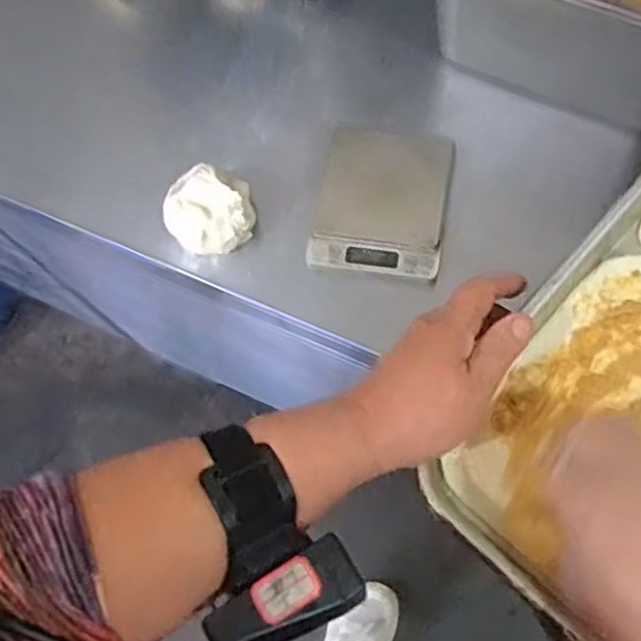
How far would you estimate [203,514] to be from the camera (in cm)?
33.6

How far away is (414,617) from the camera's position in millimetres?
1250

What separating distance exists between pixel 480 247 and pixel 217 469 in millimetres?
346

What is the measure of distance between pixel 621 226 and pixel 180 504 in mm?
302

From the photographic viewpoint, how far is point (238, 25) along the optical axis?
27.57 inches

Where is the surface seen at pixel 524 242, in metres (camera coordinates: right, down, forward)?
(0.169, -0.064, 0.602)

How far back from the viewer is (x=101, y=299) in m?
1.106

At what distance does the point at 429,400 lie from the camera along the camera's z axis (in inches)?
14.31

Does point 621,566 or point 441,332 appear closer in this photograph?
point 621,566

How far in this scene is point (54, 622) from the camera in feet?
0.985

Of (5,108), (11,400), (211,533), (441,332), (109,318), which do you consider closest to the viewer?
(211,533)

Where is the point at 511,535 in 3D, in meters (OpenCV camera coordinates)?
(0.098, 0.110, 0.375)

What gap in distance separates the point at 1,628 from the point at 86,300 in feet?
2.813

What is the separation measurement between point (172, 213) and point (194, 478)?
1.000 feet

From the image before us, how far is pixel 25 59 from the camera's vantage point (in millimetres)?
810

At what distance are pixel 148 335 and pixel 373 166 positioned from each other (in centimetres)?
68.3

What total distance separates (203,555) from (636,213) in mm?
317

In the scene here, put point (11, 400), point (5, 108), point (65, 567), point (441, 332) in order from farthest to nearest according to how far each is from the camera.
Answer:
point (11, 400)
point (5, 108)
point (441, 332)
point (65, 567)

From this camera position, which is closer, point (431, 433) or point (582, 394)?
point (431, 433)

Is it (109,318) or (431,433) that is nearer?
(431,433)

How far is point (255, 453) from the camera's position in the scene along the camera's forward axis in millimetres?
351

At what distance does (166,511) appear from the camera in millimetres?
331

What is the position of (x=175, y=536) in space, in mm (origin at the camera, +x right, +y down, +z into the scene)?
(-62, 93, 329)
